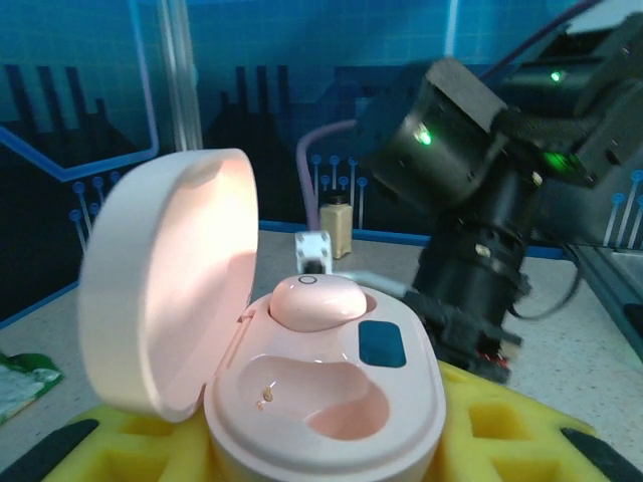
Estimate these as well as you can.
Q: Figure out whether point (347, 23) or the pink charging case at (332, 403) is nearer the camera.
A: The nearer one is the pink charging case at (332, 403).
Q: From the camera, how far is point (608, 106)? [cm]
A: 19.6 cm.
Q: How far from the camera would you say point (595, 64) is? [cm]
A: 20.2 cm, roughly.
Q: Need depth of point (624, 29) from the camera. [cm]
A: It's roughly 20.5 cm from the lens.
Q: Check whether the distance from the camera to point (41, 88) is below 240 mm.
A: nope
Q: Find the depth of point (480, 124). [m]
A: 0.202 m from the camera.
